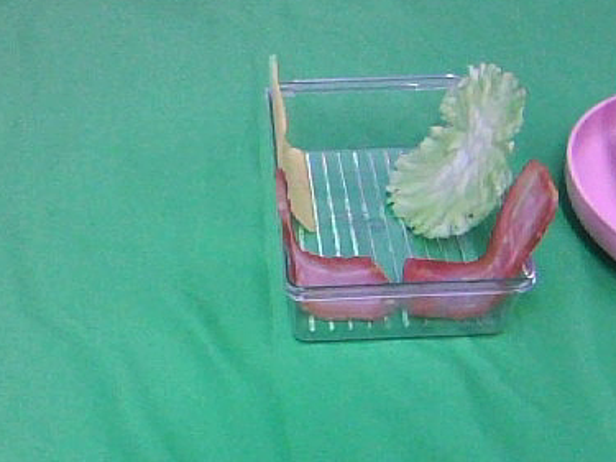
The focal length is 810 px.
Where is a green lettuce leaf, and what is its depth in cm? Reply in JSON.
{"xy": [445, 184], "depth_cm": 50.4}
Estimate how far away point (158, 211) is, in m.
0.531
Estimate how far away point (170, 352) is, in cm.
45.5
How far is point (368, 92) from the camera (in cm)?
55.1
